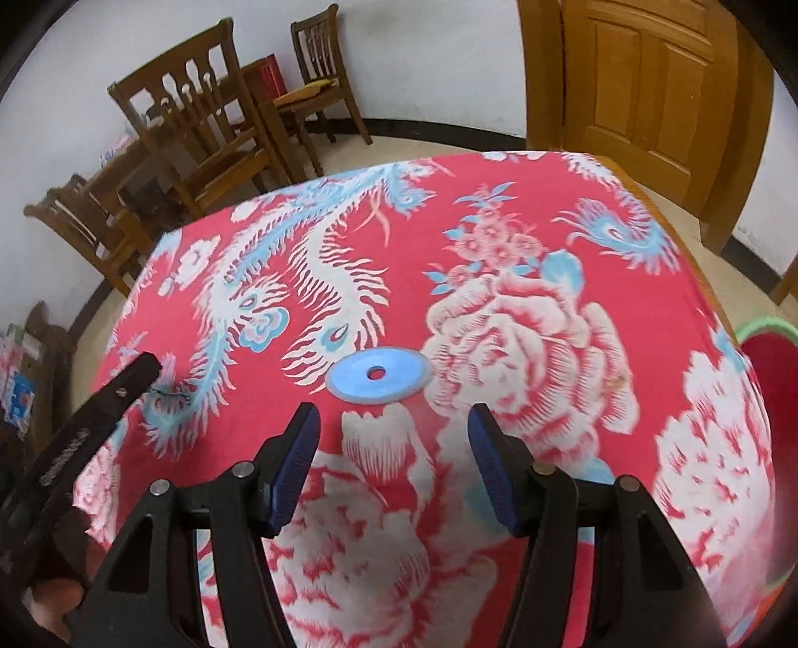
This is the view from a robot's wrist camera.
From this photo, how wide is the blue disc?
2.9 cm

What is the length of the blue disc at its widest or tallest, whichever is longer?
5.4 cm

